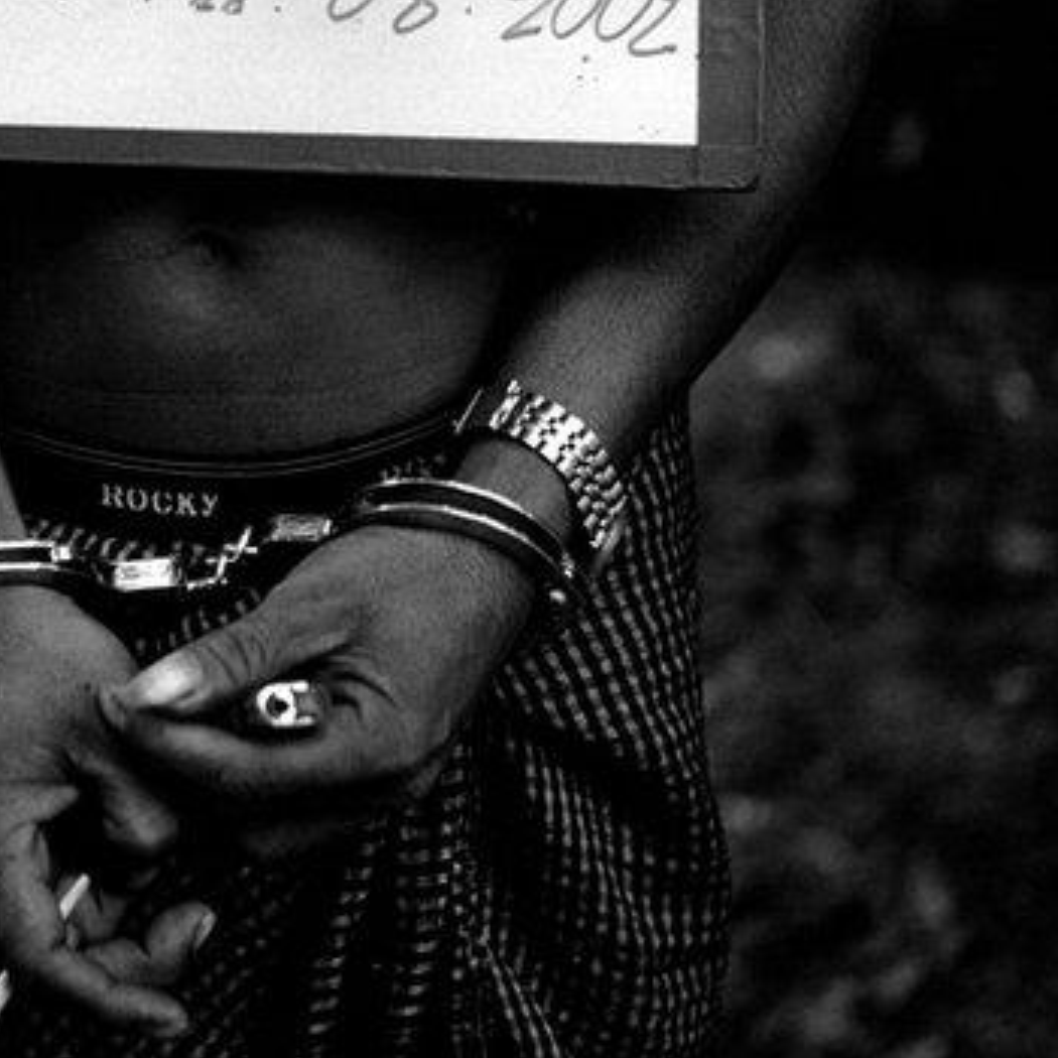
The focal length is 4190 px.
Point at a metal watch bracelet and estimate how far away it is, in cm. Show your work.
Pixel: (563, 460)
Opposite edges: (488, 385), (621, 539)
Span in pixels = √((621 - 488)² + (539 - 385)²) = 203 px
Physical span ≈ 6.3 cm
Distance from the camera = focal length × physical span / span in pixels = 4190 × 6.3 / 203 = 130.0 cm
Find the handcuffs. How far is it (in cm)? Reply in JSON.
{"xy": [303, 536], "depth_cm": 132.2}
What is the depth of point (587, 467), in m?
1.302
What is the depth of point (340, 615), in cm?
125.3
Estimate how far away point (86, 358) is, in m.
1.348
